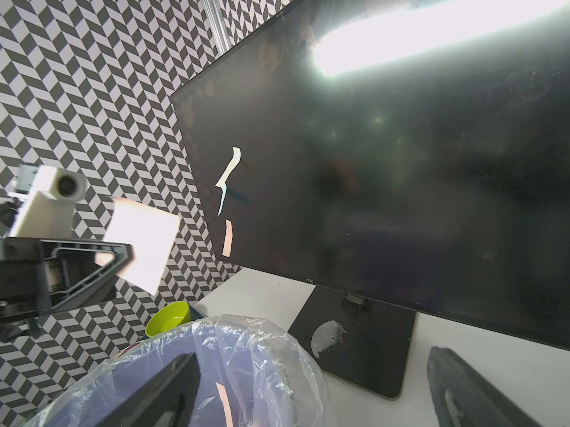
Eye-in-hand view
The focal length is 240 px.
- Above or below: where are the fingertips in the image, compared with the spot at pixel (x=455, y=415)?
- Above.
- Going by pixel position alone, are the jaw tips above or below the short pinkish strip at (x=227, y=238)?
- Below.
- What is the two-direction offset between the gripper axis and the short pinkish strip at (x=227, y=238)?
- Left 0.136 m; down 0.177 m.
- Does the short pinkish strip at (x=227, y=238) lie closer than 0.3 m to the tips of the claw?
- No.
